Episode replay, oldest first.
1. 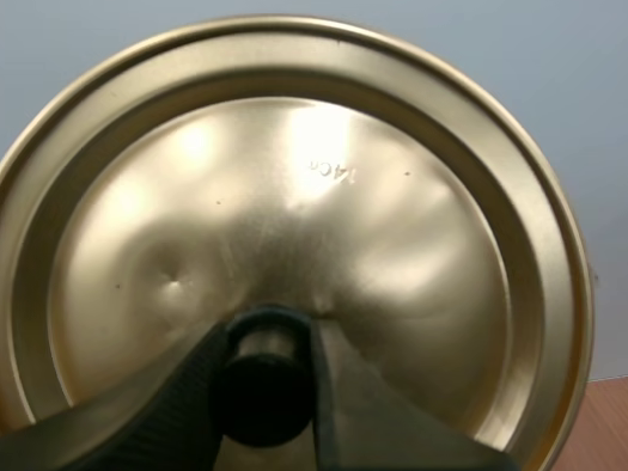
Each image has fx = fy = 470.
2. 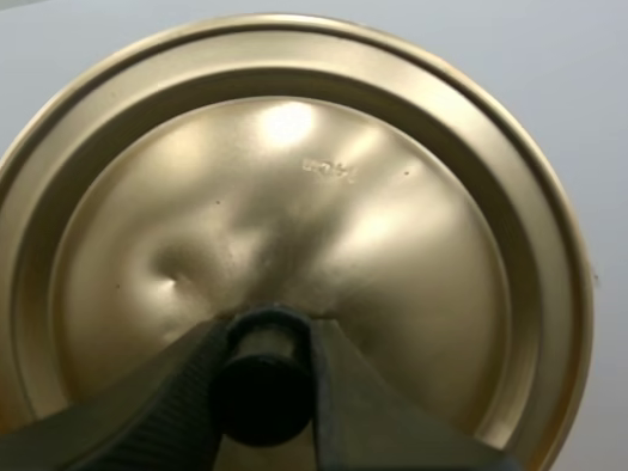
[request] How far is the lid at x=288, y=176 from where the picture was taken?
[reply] 0.145 m
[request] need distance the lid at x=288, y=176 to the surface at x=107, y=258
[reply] 0.064 m
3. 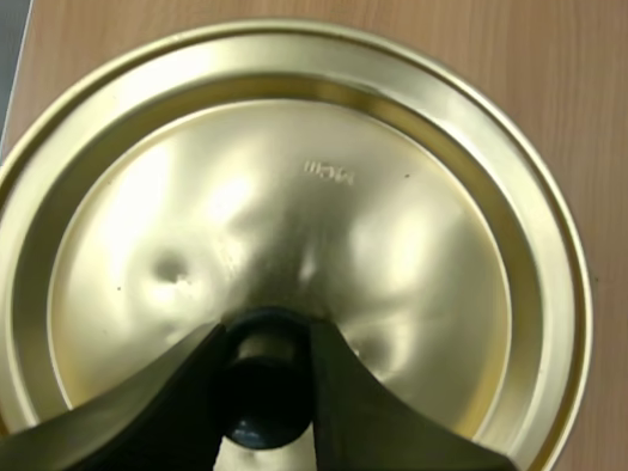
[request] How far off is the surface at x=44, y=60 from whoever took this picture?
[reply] 0.295 m
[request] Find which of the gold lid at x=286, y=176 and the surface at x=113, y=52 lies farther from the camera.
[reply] The surface at x=113, y=52
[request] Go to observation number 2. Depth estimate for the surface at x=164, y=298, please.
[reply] 0.147 m
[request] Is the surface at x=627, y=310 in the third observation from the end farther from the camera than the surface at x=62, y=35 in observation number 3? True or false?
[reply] True
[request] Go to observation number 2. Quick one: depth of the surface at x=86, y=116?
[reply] 0.142 m
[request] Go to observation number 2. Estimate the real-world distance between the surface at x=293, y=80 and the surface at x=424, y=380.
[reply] 0.103 m
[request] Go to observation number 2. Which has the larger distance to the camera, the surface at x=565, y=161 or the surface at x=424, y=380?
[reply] The surface at x=565, y=161
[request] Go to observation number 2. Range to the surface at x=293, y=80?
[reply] 0.145 m
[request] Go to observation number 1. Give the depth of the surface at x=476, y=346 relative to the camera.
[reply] 0.148 m
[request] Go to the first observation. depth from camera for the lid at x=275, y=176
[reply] 0.145 m
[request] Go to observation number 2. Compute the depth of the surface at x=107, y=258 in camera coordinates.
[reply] 0.149 m
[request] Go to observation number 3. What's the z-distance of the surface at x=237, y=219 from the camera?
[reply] 0.147 m
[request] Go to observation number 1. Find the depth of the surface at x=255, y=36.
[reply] 0.138 m
